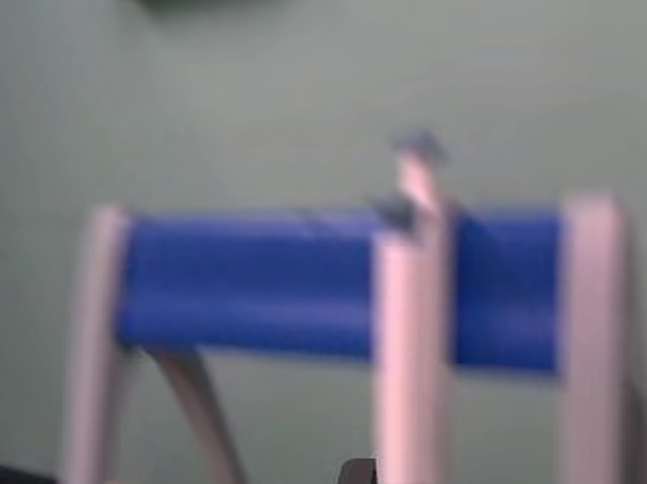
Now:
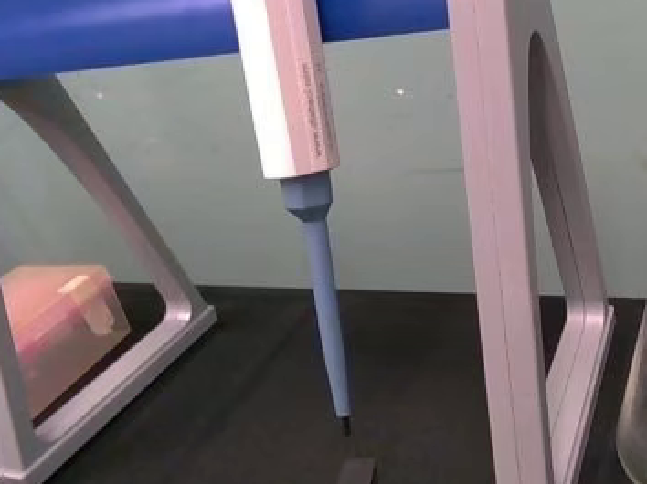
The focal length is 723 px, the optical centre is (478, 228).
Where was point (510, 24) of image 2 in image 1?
[617, 391]
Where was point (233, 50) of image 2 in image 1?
[367, 362]
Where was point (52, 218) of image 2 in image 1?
[132, 413]
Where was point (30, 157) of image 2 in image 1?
hidden
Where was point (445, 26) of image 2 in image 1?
[557, 379]
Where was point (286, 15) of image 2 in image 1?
[424, 356]
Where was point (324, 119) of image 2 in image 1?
[440, 446]
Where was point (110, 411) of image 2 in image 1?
out of view
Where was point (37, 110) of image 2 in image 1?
[177, 362]
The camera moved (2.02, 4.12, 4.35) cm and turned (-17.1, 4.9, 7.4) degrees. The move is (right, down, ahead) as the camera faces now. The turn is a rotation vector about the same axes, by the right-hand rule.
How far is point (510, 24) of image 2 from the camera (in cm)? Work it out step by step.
Same point in image 1: (617, 391)
Lens distortion: small
Without the rotation = (617, 391) rotated by (17.1, -4.9, -7.4) degrees = (557, 158)
Parallax in y = 158 - 24 = 134 px
Pixels from centre = 158 - 228 = -70 px
Depth = (focal length × move down - pixels from centre × move ahead) / parallax = (723 × 4.12 - (-70) × 4.35) / 134 = (2978.76 - (-304.5)) / 134 = 3283.26 / 134 = 24.5 cm
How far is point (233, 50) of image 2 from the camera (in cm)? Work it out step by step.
Same point in image 1: (367, 362)
Lens distortion: small
Without the rotation = (367, 362) rotated by (17.1, -4.9, -7.4) degrees = (309, 163)
Parallax in y = 163 - 50 = 113 px
Pixels from centre = 163 - 228 = -65 px
Depth = (focal length × move down - pixels from centre × move ahead) / parallax = (723 × 4.12 - (-65) × 4.35) / 113 = (2978.76 - (-282.75)) / 113 = 3261.51 / 113 = 28.9 cm
